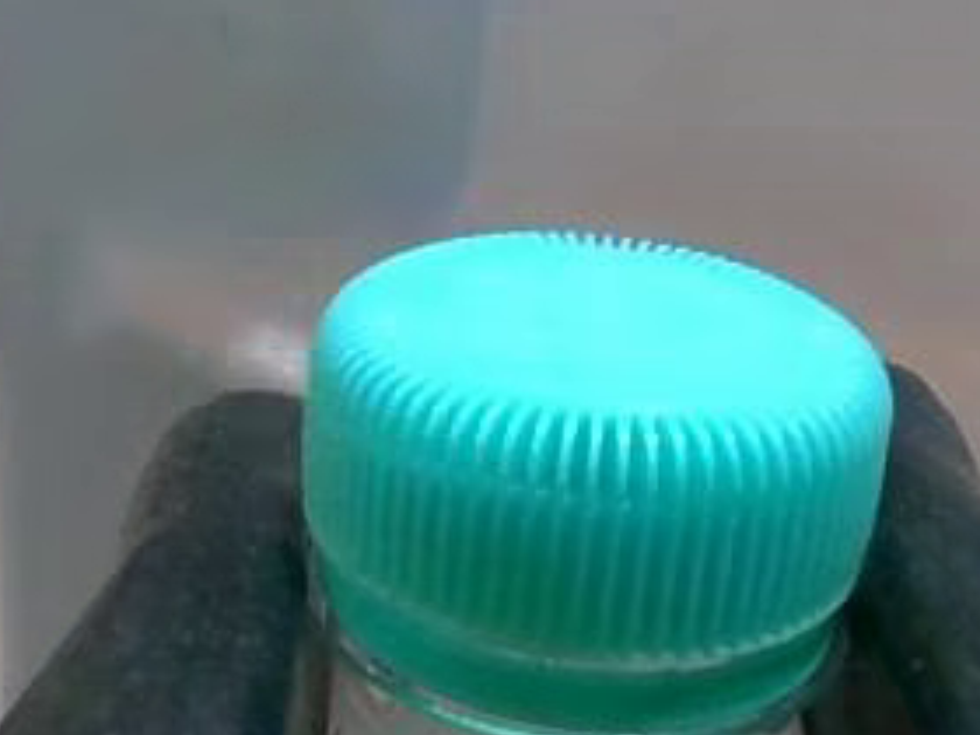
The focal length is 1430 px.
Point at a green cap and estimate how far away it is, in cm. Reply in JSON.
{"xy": [596, 456], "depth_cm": 6.2}
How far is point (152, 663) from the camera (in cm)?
6.3
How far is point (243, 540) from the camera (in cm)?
7.1
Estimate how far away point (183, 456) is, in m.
0.080
